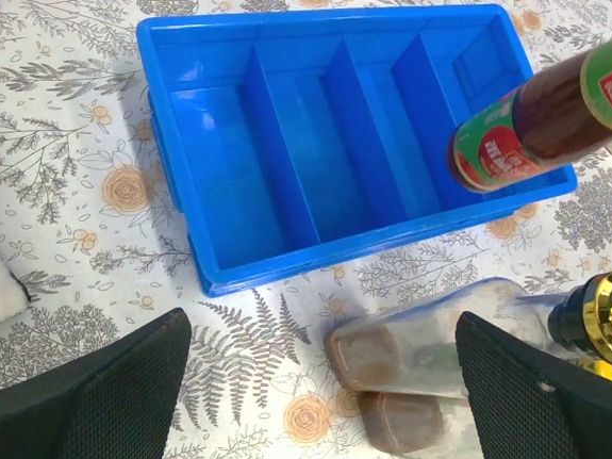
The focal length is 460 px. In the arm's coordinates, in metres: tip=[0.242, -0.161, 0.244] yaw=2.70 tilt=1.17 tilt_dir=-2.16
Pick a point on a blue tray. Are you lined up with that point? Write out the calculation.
Blue tray: pixel (311, 101)
Spot straight below the gripper: (233, 360)
Offset right in the image ~ 0.058 m
Offset up in the image ~ 0.244 m
Image right, in the arm's axes = (cos(yaw), sin(yaw)) = (cos(2.70), sin(2.70)) = (-0.904, 0.427)
Image up, in the arm's axes = (-sin(yaw), cos(yaw)) = (-0.427, -0.904)
Move = offset right * image right + offset up * image up = 0.058 * (-0.904, 0.427) + 0.244 * (-0.427, -0.904) = (-0.157, -0.196) m
Target = tip + move = (0.242, -0.161) + (-0.157, -0.196) = (0.085, -0.357) m
Distance to move = sqrt((-0.157)**2 + (-0.196)**2) = 0.251 m
Lined up (within 0.02 m)? 0.251 >= 0.02, so no
